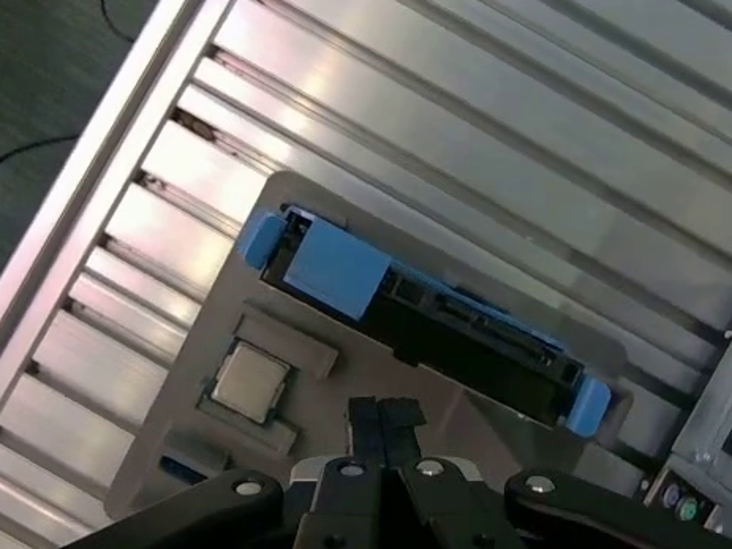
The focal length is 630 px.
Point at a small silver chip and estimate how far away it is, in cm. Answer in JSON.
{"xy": [250, 380], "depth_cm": 32.4}
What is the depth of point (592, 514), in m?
0.101
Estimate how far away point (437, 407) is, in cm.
33.3
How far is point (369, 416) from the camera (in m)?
0.151
